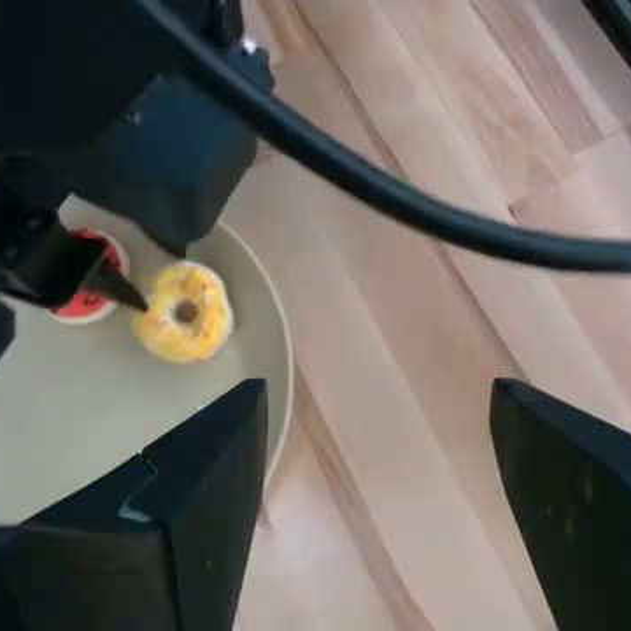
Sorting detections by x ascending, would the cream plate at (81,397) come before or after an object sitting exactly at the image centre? before
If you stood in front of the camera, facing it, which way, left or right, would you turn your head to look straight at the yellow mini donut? right
